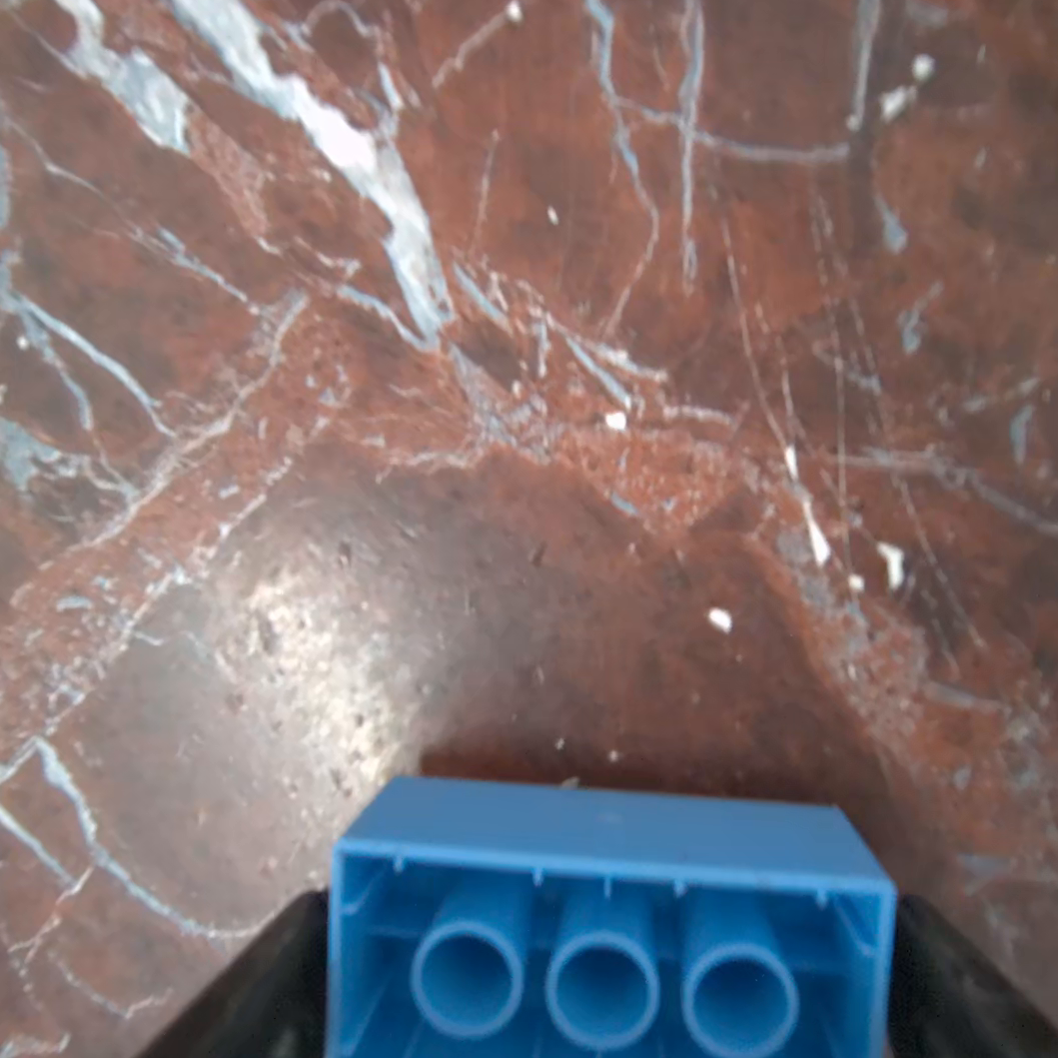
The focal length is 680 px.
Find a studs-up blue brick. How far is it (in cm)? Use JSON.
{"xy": [608, 961], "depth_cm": 8.5}
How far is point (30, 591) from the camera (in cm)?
10.2
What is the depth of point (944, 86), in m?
0.093
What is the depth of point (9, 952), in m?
0.105
